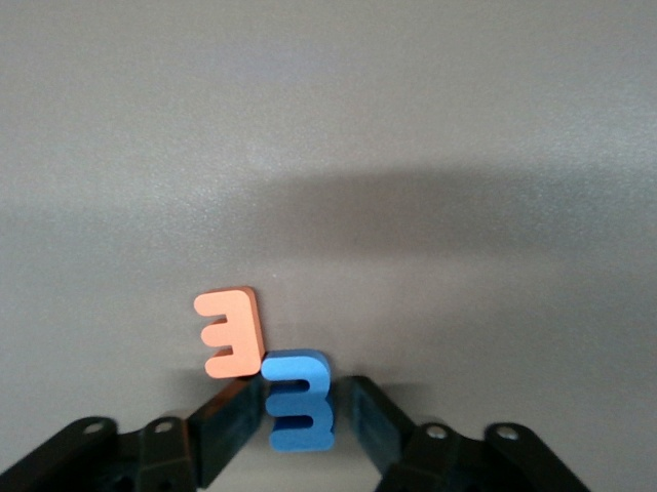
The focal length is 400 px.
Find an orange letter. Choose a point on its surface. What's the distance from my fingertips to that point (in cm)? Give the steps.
Where the fingertips would meet: at (306, 400), depth ≈ 16.4 cm
Orange letter: at (236, 332), depth ≈ 14.2 cm
Forward = object depth - fingertip depth = 14.2 - 16.4 = -2.2 cm
Right of the fingertips ≈ -2.4 cm
Down from the fingertips ≈ -3.3 cm
Straight-line distance = √(forward² + right² + down²) = √((-2.2)² + (-2.4)² + (-3.3)²) = 4.6 cm
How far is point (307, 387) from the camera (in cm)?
14.5
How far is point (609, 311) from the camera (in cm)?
14.0
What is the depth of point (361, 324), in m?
0.15
